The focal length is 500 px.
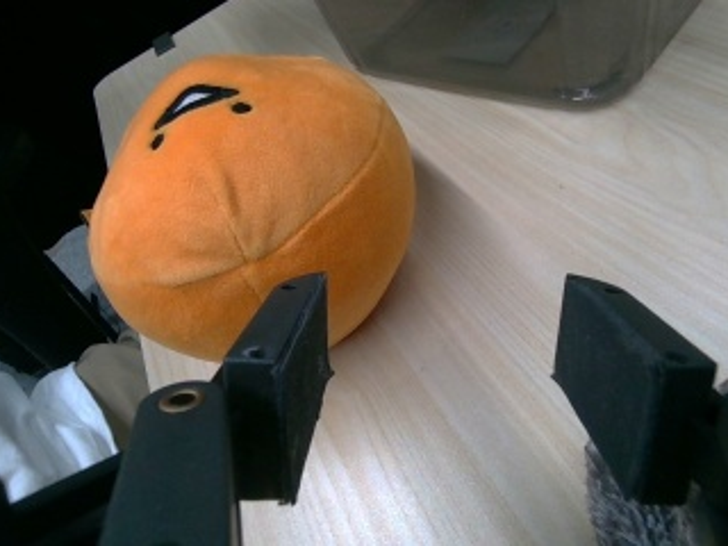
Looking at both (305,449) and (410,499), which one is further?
(410,499)

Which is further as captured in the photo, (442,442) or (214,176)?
(442,442)

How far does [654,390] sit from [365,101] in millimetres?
136

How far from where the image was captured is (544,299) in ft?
0.602

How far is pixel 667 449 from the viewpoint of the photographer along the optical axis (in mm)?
68

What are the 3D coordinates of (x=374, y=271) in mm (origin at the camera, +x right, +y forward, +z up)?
(4, 168, 0)

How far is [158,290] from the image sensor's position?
14.9 centimetres

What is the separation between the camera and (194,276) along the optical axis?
0.146m

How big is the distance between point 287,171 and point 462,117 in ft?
0.503

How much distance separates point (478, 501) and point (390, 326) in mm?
76

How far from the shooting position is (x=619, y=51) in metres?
0.218

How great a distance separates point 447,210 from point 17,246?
0.394 m

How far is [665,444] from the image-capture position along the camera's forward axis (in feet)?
0.224

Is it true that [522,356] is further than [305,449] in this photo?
Yes

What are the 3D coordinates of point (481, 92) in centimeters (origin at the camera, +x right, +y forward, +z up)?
(6.6, 27.5, 10.2)

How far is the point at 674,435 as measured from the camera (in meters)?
0.068

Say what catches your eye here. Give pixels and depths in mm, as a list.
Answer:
- plush (244, 192): 144 mm

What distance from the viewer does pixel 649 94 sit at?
0.740ft
